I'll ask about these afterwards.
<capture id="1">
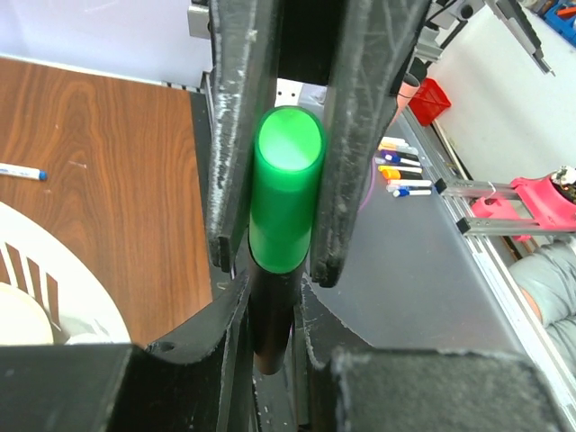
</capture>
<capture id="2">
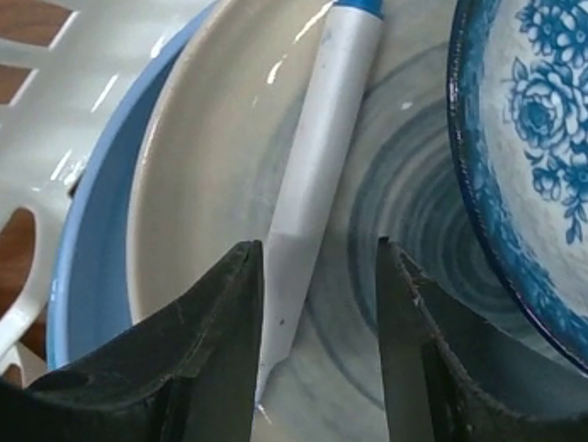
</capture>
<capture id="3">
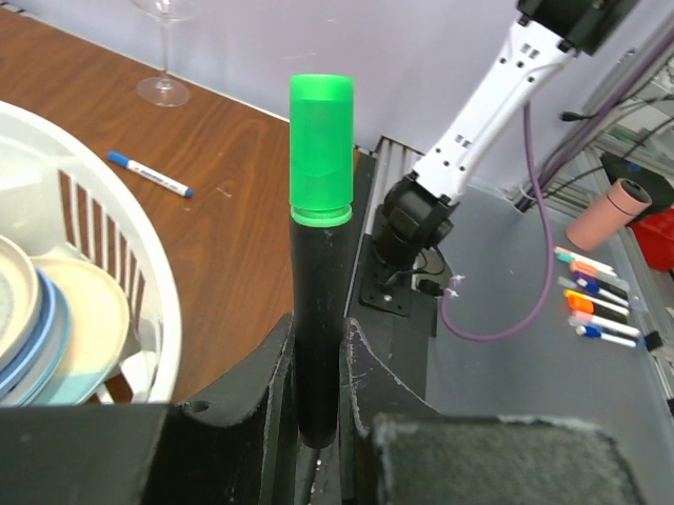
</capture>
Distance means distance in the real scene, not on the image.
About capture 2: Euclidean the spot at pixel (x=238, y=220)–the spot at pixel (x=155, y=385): 9.7 centimeters
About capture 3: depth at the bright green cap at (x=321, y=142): 9.4 centimeters
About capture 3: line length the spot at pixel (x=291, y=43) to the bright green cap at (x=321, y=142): 70.7 centimeters
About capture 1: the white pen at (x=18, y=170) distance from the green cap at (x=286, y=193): 54.0 centimeters
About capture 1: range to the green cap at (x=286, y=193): 7.3 centimeters
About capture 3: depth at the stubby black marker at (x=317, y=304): 11.0 centimeters
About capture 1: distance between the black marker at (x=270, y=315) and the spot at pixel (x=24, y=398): 8.3 centimeters
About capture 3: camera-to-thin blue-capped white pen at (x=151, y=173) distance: 55.4 centimeters
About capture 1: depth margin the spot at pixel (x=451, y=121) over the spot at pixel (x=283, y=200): 260.6 centimeters
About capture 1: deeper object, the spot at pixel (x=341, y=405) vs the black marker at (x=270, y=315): the black marker at (x=270, y=315)
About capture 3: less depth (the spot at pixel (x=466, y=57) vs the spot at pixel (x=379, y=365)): the spot at pixel (x=379, y=365)
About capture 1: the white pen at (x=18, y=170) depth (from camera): 46.4 centimeters
